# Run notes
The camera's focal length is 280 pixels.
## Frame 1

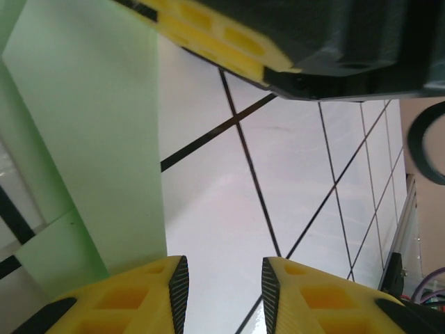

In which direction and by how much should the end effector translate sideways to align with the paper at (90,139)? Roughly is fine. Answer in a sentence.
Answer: Centering the tool tip on the paper at (90,139) calls for a sideways translation of 44 millimeters left.
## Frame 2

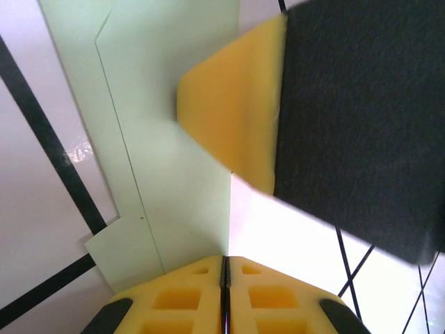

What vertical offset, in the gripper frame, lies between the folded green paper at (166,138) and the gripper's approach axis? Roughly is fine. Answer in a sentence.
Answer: Viewed through the wrist-mounted camera, the folded green paper at (166,138) is displaced vertically from the gripper's boresight by 44 millimeters up.
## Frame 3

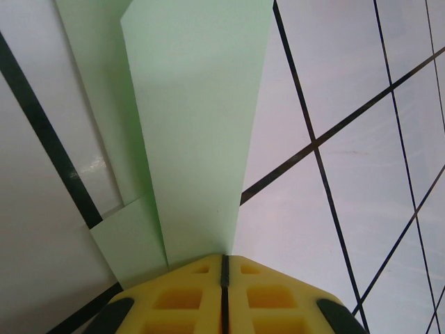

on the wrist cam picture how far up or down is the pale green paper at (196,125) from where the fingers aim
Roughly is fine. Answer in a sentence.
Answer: In the gripper's frame, the pale green paper at (196,125) sits relative to its pointing line, up or down, at 49 millimeters up.
